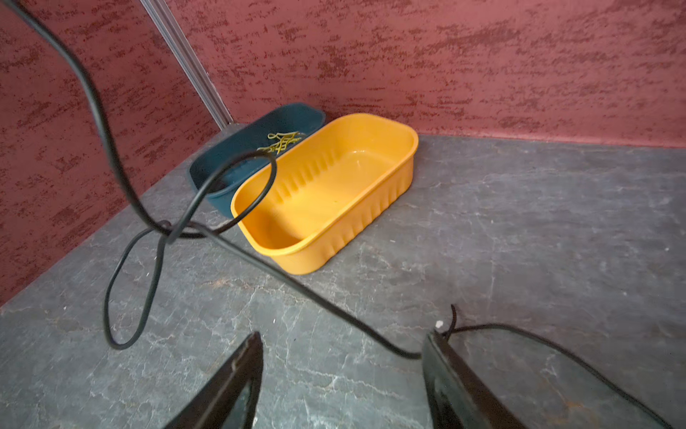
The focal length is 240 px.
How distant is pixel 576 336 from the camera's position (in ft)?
0.62

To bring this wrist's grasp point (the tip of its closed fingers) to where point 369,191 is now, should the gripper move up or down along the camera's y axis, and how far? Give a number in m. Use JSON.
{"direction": "up", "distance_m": 0.067}

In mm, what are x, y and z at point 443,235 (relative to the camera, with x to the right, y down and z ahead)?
(122, 30, 281)

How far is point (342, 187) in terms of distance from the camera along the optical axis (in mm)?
377

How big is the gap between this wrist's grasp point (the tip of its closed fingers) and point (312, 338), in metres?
0.17

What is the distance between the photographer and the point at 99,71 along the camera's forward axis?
1.674ft

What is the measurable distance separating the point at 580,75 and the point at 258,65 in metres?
0.55

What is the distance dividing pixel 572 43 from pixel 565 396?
1.098ft

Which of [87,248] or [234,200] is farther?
[87,248]

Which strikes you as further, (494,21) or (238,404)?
(494,21)

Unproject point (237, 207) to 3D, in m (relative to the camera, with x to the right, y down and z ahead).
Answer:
(-0.133, -0.001, 0.316)

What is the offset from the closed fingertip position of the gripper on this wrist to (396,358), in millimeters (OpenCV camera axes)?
(52, 74, 120)

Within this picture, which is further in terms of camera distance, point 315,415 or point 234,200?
point 234,200

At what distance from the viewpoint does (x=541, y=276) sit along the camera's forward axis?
0.738 ft

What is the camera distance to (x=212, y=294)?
12.41 inches

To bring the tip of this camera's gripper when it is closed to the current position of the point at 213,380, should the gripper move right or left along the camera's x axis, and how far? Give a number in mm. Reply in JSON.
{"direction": "left", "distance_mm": 35}

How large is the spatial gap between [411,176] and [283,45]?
1.184 ft

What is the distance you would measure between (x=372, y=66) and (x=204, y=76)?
19.90 inches

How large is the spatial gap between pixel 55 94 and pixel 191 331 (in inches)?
21.24

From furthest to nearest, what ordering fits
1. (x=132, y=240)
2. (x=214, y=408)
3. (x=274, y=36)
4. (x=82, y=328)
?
1. (x=274, y=36)
2. (x=132, y=240)
3. (x=82, y=328)
4. (x=214, y=408)

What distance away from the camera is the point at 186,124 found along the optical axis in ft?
2.19

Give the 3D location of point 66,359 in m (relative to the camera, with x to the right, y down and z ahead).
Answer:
(-0.348, 0.182, 0.309)

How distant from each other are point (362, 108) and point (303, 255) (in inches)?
13.12

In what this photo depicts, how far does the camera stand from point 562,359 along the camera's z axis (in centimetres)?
18.5

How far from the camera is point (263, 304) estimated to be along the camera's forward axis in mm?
285

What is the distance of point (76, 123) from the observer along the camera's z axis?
1.635 feet

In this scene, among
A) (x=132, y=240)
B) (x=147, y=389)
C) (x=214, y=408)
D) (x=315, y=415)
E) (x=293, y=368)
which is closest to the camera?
(x=214, y=408)
